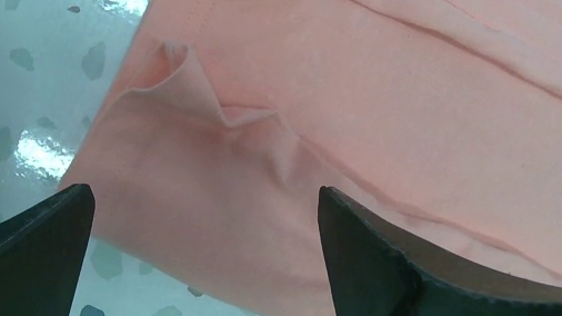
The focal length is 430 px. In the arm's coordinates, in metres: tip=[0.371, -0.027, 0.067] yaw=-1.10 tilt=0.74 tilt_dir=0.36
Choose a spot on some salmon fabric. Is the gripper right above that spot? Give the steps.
Salmon fabric: at (358, 28)
Where the gripper would land: (197, 163)
Error right in the picture ≈ 0.076 m
Error up in the picture ≈ 0.063 m
Picture right, in the arm's axes = (cos(yaw), sin(yaw)) = (cos(-1.10), sin(-1.10)) = (0.454, -0.891)
Picture up, in the arm's axes = (-sin(yaw), cos(yaw)) = (0.891, 0.454)
Move = error right × picture right + error up × picture up = 0.076 × (0.454, -0.891) + 0.063 × (0.891, 0.454) = (0.091, -0.039) m
Goal = tip + move = (0.371, -0.027) + (0.091, -0.039) = (0.462, -0.066) m
Length of the move = √(0.091² + (-0.039)²) = 0.099 m
Lined up (within 0.02 m)? 0.099 ≥ 0.02, so no
